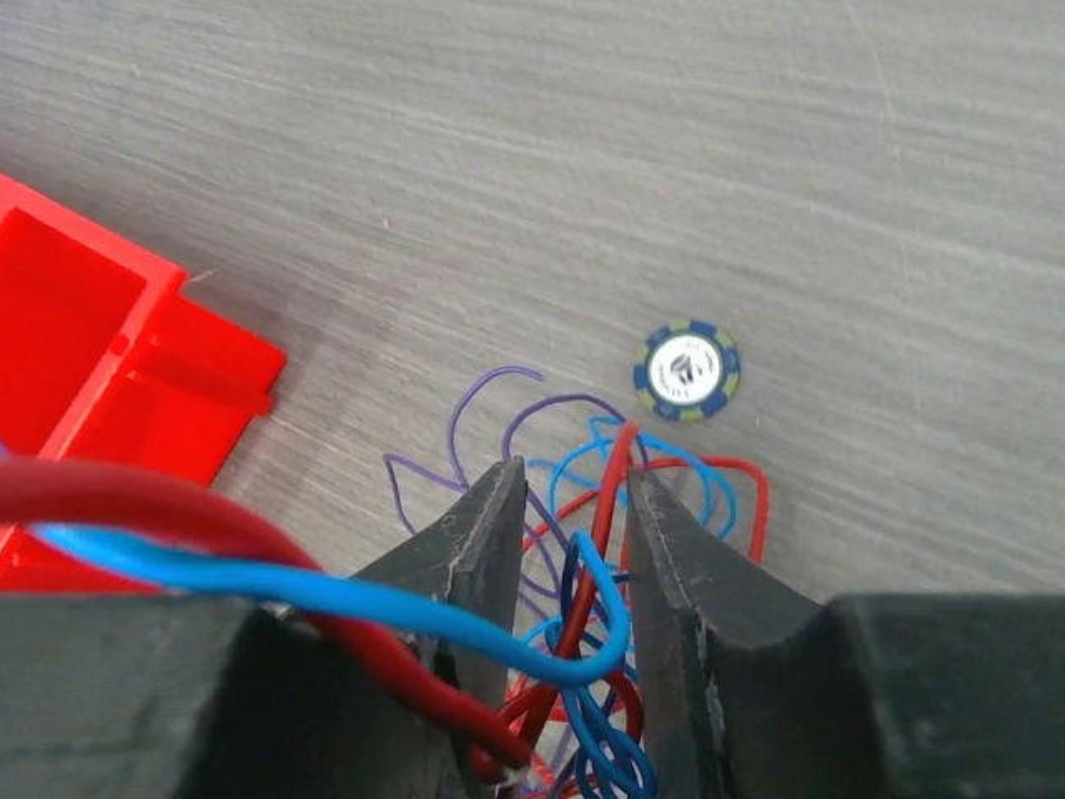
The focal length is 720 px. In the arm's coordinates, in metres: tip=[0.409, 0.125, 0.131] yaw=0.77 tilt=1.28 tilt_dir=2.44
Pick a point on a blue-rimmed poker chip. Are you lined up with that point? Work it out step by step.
Blue-rimmed poker chip: pixel (688, 357)
Spot straight below the gripper: (674, 567)
Offset right in the picture ≈ 0.009 m
Offset up in the picture ≈ 0.077 m
Picture right, in the arm's axes = (cos(yaw), sin(yaw)) = (cos(0.77), sin(0.77)) = (0.718, 0.696)
Picture up, in the arm's axes = (-sin(yaw), cos(yaw)) = (-0.696, 0.718)
Move = offset right × picture right + offset up × picture up = 0.009 × (0.718, 0.696) + 0.077 × (-0.696, 0.718) = (-0.047, 0.062) m
New position = tip + move = (0.409, 0.125) + (-0.047, 0.062) = (0.362, 0.187) m
Length of the move = √((-0.047)² + 0.062²) = 0.078 m
Lined up (within 0.02 m)? 0.078 ≥ 0.02, so no
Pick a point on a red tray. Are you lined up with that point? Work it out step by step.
Red tray: pixel (45, 342)
Spot straight below the gripper: (674, 567)
Offset right in the picture ≈ -0.287 m
Offset up in the picture ≈ 0.109 m
Picture right, in the arm's axes = (cos(yaw), sin(yaw)) = (cos(0.77), sin(0.77)) = (0.718, 0.696)
Picture up, in the arm's axes = (-sin(yaw), cos(yaw)) = (-0.696, 0.718)
Move = offset right × picture right + offset up × picture up = -0.287 × (0.718, 0.696) + 0.109 × (-0.696, 0.718) = (-0.282, -0.121) m
New position = tip + move = (0.409, 0.125) + (-0.282, -0.121) = (0.127, 0.004) m
Length of the move = √((-0.282)² + (-0.121)²) = 0.307 m
Lined up (within 0.02 m)? 0.307 ≥ 0.02, so no
